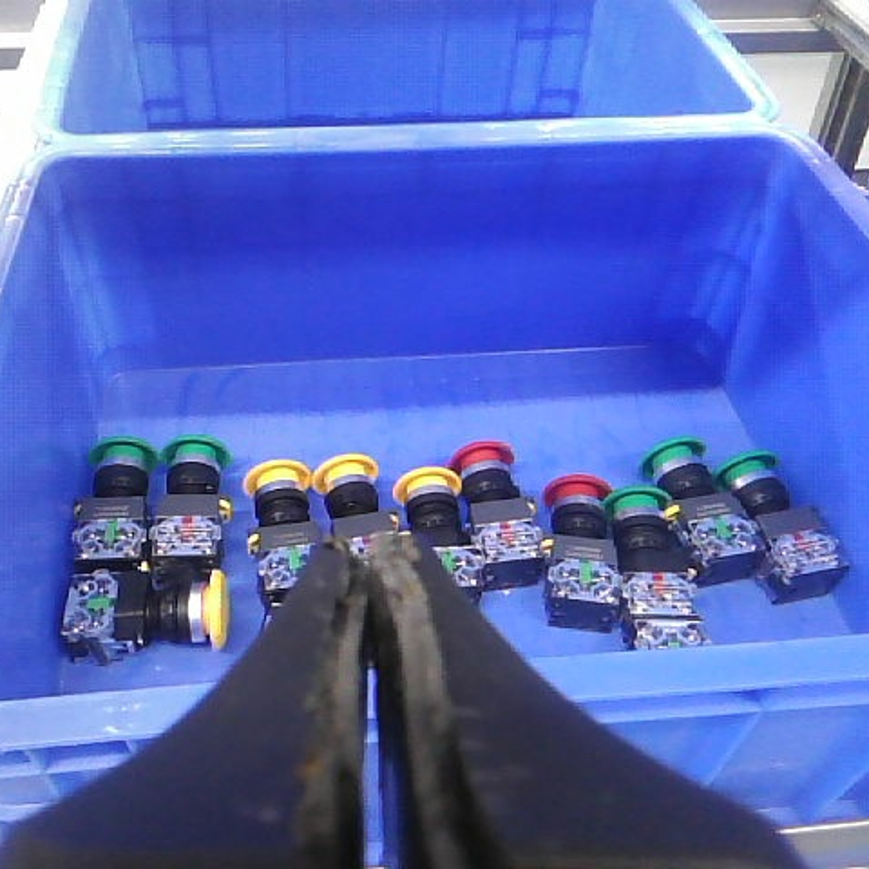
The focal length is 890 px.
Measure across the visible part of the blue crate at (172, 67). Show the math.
Actual size: about 42.6 cm
Opposite edges: (49, 73), (754, 73)
Size in the image = 754 - 49 = 705 px
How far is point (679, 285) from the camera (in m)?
0.57
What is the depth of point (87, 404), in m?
0.52
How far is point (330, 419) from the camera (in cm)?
55.2
